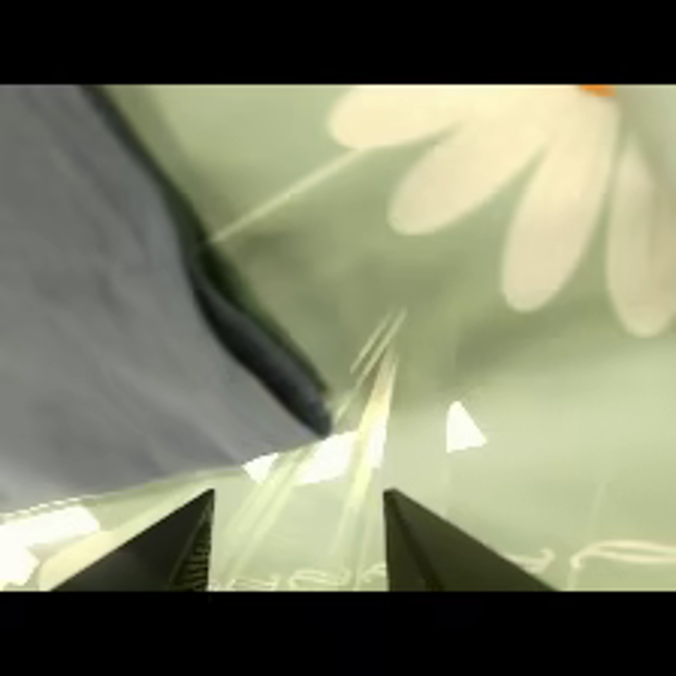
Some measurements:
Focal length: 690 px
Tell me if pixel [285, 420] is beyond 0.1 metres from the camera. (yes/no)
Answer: Yes.
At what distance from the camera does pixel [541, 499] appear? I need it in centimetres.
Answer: 19
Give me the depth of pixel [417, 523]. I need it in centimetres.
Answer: 17
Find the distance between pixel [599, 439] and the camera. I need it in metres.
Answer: 0.17
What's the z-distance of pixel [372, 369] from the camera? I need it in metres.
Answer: 0.19
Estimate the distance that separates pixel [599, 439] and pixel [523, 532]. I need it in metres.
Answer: 0.04
